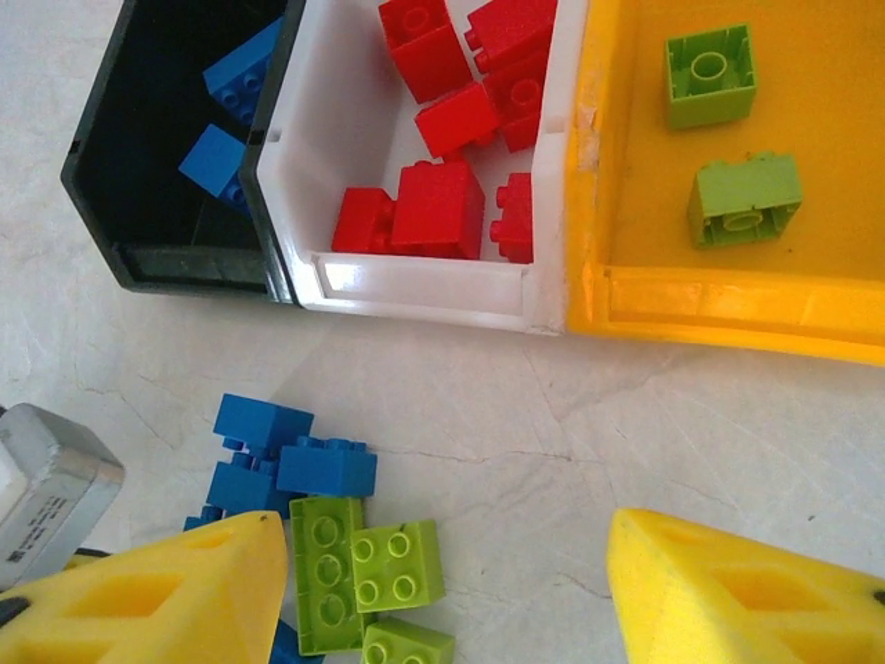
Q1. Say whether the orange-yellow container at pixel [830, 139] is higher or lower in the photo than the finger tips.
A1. higher

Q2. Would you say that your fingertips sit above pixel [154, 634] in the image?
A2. yes

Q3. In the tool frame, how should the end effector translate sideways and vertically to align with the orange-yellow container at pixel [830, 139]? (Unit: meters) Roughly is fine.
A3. right 0.16 m; up 0.05 m

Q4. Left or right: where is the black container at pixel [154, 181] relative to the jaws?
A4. left

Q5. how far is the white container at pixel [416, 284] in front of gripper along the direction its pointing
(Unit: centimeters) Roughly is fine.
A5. 14 cm

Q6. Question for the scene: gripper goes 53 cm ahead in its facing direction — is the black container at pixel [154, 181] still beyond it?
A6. no

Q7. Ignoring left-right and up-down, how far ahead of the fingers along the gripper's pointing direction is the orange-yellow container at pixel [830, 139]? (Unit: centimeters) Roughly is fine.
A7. 16 cm

